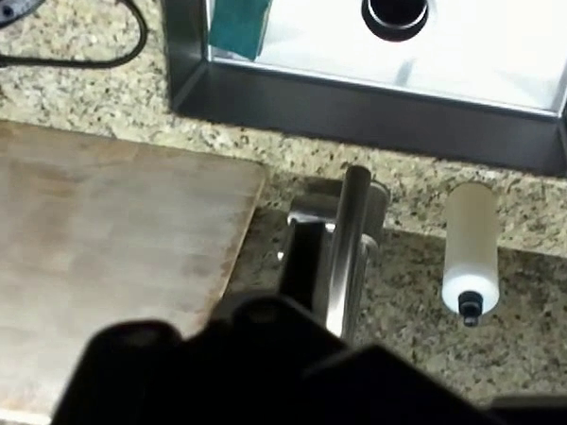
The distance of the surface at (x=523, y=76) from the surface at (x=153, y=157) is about 20.5 in.
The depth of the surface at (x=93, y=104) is 36.7 in.
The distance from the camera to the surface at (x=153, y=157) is 37.0 in.
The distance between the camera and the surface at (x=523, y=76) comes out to 37.2 in.
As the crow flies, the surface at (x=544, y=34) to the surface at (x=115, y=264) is 24.5 in.
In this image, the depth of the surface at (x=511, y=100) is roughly 38.2 in.
